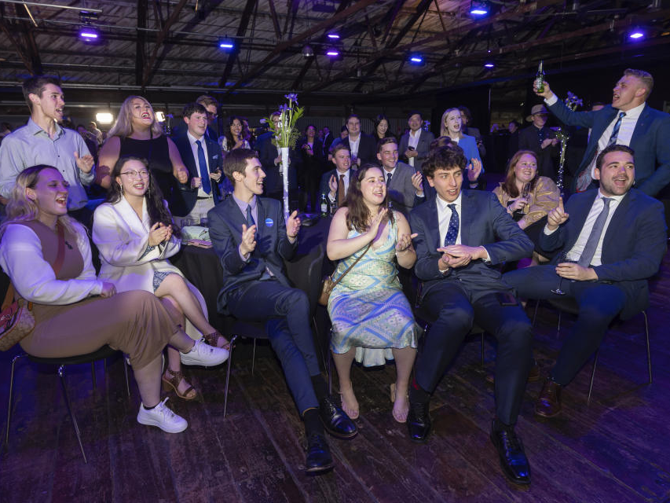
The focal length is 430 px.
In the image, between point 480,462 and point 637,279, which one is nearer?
point 480,462

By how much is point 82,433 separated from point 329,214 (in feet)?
8.83

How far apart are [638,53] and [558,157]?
6.79 m

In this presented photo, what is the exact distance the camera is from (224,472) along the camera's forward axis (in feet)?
6.73

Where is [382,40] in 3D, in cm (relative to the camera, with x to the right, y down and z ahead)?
(141, -621, 1260)

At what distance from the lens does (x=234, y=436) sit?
2.31m

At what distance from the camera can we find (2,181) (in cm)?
299

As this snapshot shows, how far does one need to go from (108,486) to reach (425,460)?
1484 millimetres

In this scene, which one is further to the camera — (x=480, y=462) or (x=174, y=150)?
(x=174, y=150)

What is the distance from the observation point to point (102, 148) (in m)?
3.30

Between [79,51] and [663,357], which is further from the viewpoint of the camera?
[79,51]

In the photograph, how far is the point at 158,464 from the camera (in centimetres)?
212

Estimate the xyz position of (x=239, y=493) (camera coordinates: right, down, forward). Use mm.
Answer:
(-422, 1078, 1916)

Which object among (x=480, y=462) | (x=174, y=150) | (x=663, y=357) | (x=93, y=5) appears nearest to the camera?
(x=480, y=462)

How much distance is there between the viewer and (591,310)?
2.29 meters

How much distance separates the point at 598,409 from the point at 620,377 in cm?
48

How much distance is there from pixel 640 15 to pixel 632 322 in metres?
8.87

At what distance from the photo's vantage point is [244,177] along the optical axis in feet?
8.84

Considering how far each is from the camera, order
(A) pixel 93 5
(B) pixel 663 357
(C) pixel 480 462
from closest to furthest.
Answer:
(C) pixel 480 462, (B) pixel 663 357, (A) pixel 93 5

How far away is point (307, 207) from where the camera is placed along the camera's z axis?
9.17 meters

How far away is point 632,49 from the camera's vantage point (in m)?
11.4

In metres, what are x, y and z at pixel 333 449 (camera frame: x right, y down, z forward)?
(-0.01, 1.01, 2.19)

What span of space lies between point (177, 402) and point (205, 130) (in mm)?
2401
